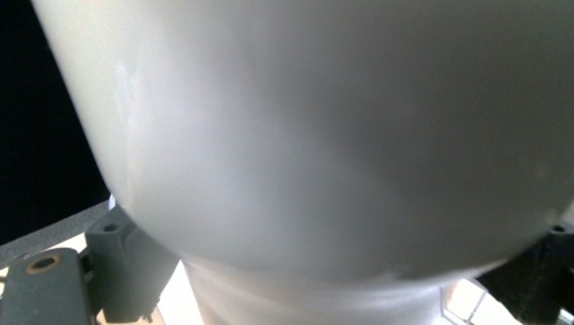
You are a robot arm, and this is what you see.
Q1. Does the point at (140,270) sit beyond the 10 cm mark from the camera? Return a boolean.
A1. False

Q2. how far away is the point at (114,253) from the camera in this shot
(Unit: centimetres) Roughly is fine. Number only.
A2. 7

